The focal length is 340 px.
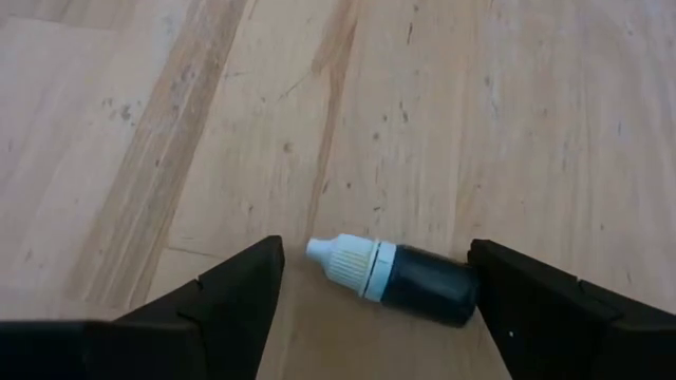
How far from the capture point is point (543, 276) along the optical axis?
0.076 meters

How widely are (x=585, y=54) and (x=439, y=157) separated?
0.073 metres

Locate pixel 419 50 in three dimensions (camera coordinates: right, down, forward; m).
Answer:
(0.030, -0.052, 0.127)

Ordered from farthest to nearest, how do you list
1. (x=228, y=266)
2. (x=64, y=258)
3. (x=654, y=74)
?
(x=654, y=74)
(x=64, y=258)
(x=228, y=266)

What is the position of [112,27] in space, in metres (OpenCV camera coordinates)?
(-0.083, -0.060, 0.124)

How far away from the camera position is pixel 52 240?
0.104 m

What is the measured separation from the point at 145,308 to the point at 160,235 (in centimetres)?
4.9

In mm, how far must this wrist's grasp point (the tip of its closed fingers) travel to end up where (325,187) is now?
25

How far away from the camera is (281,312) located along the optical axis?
0.334 ft

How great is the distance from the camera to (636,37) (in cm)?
13.2

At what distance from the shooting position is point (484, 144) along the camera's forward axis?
0.118 meters

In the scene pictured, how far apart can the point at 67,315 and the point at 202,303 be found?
66mm

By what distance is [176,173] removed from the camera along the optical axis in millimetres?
111

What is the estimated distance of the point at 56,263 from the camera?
4.04 inches

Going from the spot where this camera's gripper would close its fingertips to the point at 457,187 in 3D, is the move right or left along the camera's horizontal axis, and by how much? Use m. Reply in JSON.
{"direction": "right", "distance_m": 0.029}

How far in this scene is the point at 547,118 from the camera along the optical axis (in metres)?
0.122

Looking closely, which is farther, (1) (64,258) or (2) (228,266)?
(1) (64,258)

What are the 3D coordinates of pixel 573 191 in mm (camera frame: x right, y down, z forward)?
(79, 0, 115)

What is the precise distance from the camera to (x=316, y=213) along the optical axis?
11.0 centimetres

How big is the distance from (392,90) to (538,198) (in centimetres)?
6.2

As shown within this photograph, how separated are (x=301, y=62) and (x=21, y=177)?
0.099 meters

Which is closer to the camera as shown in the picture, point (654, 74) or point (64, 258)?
point (64, 258)

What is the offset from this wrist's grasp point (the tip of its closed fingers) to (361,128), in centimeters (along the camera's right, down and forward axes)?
(-0.3, -4.0, 0.9)

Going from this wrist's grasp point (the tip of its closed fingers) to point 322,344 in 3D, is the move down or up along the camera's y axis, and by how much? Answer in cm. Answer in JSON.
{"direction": "down", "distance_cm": 2.6}

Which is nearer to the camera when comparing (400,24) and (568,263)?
(568,263)

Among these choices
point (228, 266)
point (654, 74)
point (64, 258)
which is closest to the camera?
point (228, 266)

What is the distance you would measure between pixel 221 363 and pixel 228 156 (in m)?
0.066
